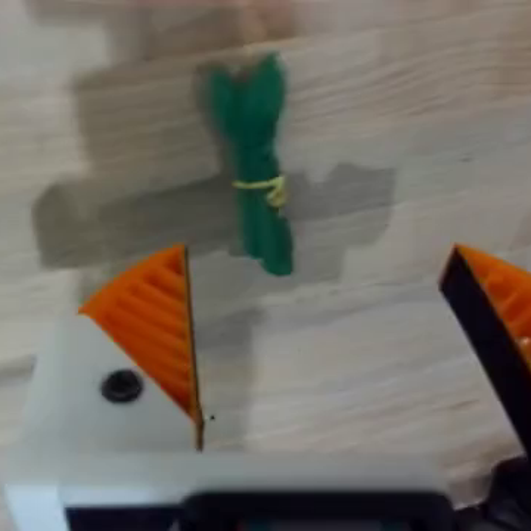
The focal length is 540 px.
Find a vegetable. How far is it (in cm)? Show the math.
Location: (257, 174)
Edges: (242, 65), (252, 256)
Size in the image = √((252 − 242)² + (256 − 65)²) = 191 px
True size ≈ 9.4 cm
Depth = focal length × true size ÷ size in the image = 540 × 9.4 ÷ 191 = 26.6 cm
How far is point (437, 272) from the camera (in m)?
0.315
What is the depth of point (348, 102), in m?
0.273
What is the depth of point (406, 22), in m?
0.267
